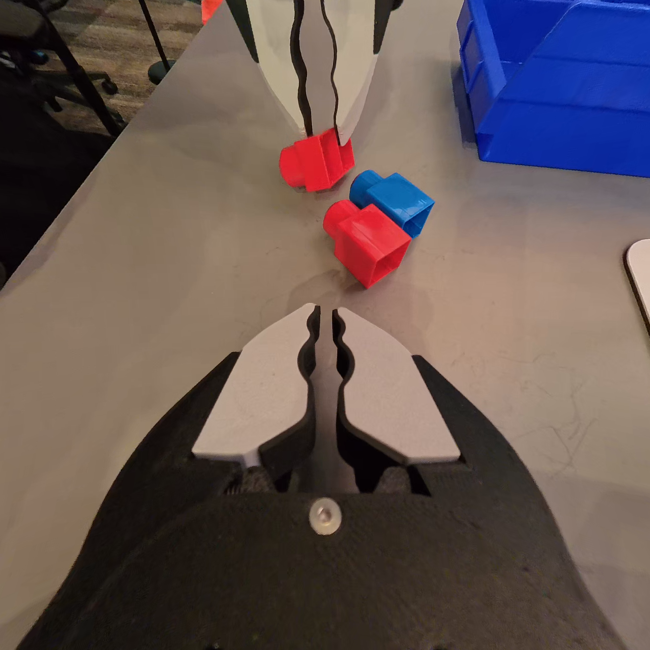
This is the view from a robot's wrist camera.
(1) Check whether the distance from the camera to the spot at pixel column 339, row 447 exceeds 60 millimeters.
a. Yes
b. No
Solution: a
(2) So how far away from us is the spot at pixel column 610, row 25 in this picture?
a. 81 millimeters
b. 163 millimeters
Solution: b
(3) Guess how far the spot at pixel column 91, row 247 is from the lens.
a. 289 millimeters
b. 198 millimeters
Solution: b
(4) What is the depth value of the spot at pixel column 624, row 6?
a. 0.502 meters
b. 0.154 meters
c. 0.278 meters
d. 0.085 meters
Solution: b
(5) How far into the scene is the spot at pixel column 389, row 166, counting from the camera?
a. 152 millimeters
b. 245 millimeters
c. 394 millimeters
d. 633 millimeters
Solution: b
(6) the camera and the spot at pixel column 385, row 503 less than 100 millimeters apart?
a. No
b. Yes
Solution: b
